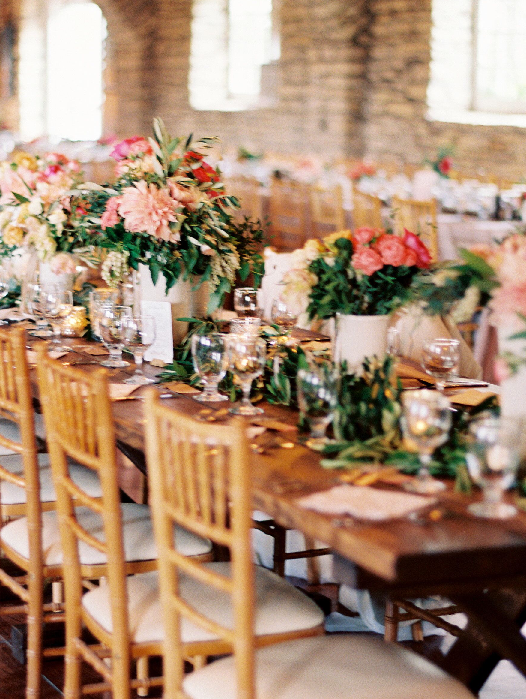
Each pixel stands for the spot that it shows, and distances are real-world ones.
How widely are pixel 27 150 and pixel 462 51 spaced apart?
3.72 m

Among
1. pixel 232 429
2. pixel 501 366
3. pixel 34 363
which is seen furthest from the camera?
pixel 34 363

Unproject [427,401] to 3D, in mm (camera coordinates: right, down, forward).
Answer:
(312, 99, 2540)

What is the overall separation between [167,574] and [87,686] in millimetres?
743

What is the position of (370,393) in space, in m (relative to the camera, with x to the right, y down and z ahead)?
(0.23, 0.09, 2.85)

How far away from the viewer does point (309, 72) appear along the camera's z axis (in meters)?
12.1

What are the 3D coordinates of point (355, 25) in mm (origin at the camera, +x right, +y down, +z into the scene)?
(801, -2792, 11580)

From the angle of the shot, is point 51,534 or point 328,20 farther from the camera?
point 328,20

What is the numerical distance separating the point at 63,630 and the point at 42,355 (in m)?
1.31

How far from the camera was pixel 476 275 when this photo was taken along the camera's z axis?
261 centimetres

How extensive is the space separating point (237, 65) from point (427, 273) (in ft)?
37.4

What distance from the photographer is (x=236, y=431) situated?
213 cm

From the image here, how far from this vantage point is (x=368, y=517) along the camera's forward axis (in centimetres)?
231

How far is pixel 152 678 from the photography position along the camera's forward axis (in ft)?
11.8

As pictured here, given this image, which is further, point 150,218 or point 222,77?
point 222,77

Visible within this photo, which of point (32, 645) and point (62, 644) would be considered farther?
point (62, 644)

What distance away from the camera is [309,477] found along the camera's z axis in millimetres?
2563

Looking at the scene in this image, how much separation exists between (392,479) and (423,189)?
6105mm

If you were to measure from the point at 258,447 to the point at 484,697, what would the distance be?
1.25 meters

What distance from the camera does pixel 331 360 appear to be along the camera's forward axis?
3.37m

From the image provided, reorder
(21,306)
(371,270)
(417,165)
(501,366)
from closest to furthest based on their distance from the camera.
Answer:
(501,366), (371,270), (21,306), (417,165)

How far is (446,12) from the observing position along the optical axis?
10881 mm

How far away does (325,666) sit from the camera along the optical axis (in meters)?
2.41
